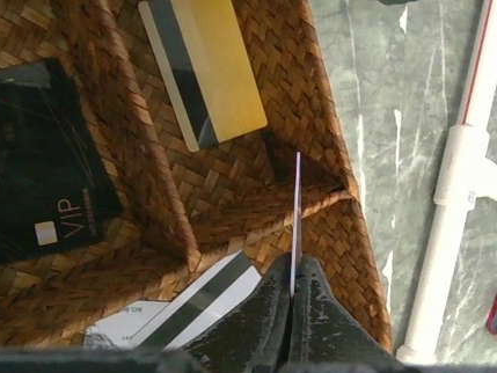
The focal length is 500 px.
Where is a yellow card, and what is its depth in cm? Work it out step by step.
Location: (204, 65)
Edges: (163, 78), (245, 51)
Span in the image = sqrt((245 - 163)**2 + (78 - 51)**2) = 86 px
Actual span ~ 5.2 cm
Distance = focal length * actual span / span in the image = 500 * 5.2 / 86 = 30.2 cm
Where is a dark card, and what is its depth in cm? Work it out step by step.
Location: (29, 158)
Edges: (5, 68), (58, 252)
Span in the image = sqrt((58 - 5)**2 + (252 - 68)**2) = 191 px
Actual span ~ 9.2 cm
Distance = focal length * actual span / span in the image = 500 * 9.2 / 191 = 24.1 cm
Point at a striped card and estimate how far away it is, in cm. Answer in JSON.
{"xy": [204, 301], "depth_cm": 30.5}
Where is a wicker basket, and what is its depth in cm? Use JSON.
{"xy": [330, 147], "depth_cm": 27.0}
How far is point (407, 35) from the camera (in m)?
0.393
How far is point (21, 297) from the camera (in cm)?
23.8
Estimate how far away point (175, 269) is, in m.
0.216
